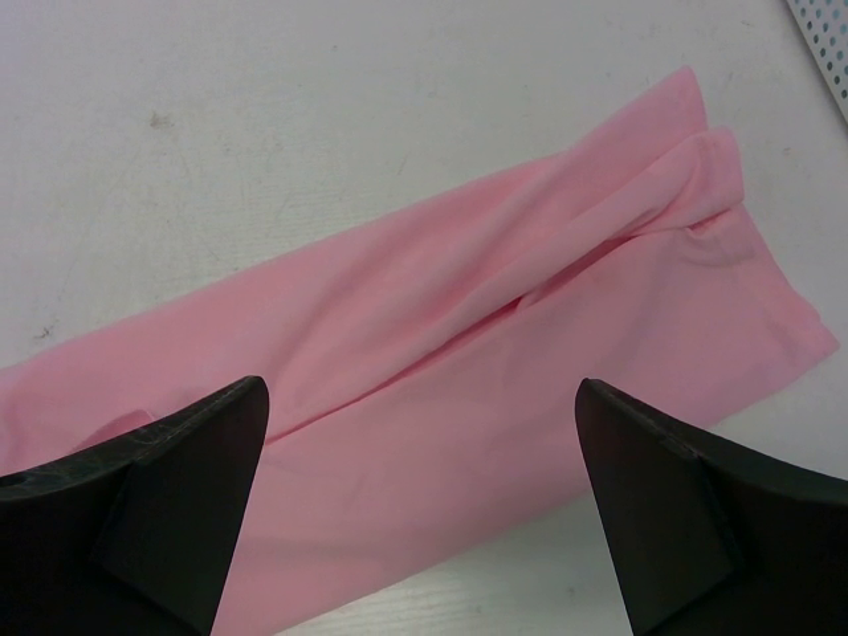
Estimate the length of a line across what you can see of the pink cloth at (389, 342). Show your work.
Real span ≈ 21.5 cm
Endpoints: (342, 233), (477, 542)
Span in pixels = √((477 - 342)² + (542 - 233)²) = 337 px
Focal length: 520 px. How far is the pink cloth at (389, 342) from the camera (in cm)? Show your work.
Depth = focal length · real span / span in pixels = 520 · 21.5 / 337 = 33.2 cm
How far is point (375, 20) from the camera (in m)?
0.392
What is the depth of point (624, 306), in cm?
33.0
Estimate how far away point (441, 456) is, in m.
0.318
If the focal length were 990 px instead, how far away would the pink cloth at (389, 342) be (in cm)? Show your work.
Depth = focal length · real span / span in pixels = 990 · 21.5 / 337 = 63.2 cm
